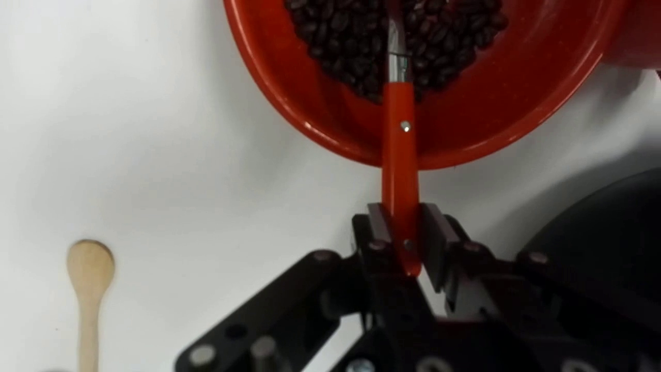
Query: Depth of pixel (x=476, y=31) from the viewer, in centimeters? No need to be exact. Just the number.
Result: 19
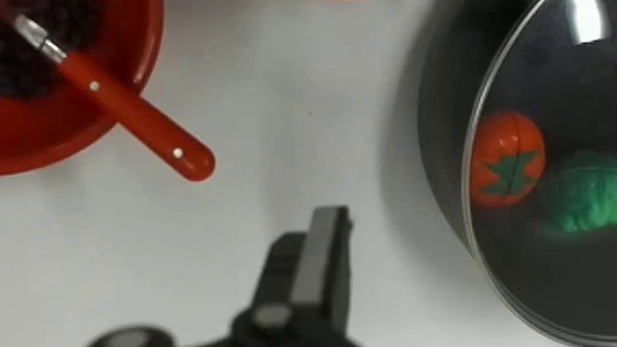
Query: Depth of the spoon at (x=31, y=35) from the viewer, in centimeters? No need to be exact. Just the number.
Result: 39
